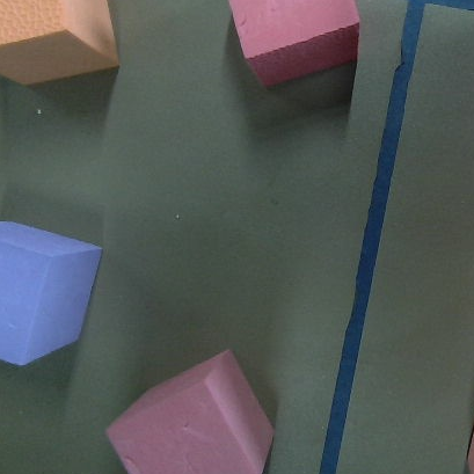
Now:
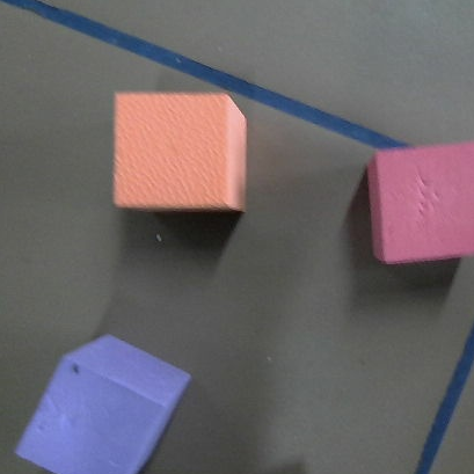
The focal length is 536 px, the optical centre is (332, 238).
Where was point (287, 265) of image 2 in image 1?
[176, 114]
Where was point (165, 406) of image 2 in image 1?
[52, 257]
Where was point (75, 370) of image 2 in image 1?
out of view
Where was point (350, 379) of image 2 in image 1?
[265, 220]
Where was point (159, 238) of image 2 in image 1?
[39, 111]
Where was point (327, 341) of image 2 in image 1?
[233, 185]
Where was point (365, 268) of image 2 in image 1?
[257, 100]
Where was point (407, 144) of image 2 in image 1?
out of view
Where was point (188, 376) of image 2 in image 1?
[98, 248]
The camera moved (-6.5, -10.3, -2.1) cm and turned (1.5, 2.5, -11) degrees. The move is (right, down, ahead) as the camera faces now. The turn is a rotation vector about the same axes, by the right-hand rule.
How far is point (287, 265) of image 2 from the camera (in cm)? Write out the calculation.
Same point in image 1: (176, 114)
Lens distortion: small
Without the rotation = (176, 114) rotated by (-1.5, -2.5, 11) degrees = (177, 97)
Disparity in y = 97 − 265 = -168 px
Pixels from centre = 97 − 238 = -141 px
Depth = (focal length × move down − pixels from centre × move ahead) / disparity = (536 × (-10.3) − (-141) × (-2.1)) / (-168) = (-5520.8 − 296.1) / (-168) = -5816.9 / (-168) = 34.6 cm
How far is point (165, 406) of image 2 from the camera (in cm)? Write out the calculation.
Same point in image 1: (52, 257)
Lens distortion: small
Without the rotation = (52, 257) rotated by (-1.5, -2.5, 11) degrees = (22, 214)
Disparity in y = 214 − 406 = -192 px
Pixels from centre = 214 − 238 = -24 px
Depth = (focal length × move down − pixels from centre × move ahead) / disparity = (536 × (-10.3) − (-24) × (-2.1)) / (-192) = (-5520.8 − 50.4) / (-192) = -5571.2 / (-192) = 29.0 cm
